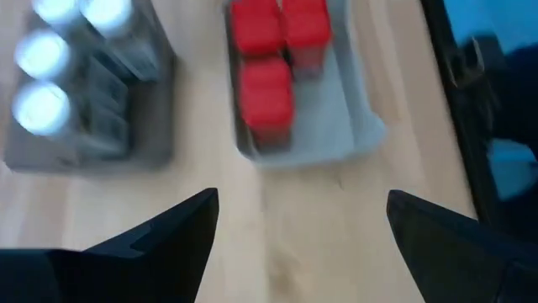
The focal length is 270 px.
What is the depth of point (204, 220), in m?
0.089
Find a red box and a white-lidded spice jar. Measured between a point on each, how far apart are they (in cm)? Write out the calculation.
Red box: pixel (266, 95), depth ~ 24.9 cm
White-lidded spice jar: pixel (114, 16), depth ~ 25.0 cm
Gap across the image ~ 15.9 cm
Depth gap = 25.0 - 24.9 = 0.1 cm
Total distance = sqrt(gap across the image**2 + depth gap**2) = sqrt(15.9**2 + 0.1**2) = 15.9 cm
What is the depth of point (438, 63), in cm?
34.5
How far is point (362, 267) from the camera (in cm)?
29.1
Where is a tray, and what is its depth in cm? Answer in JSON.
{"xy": [36, 155], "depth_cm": 28.3}
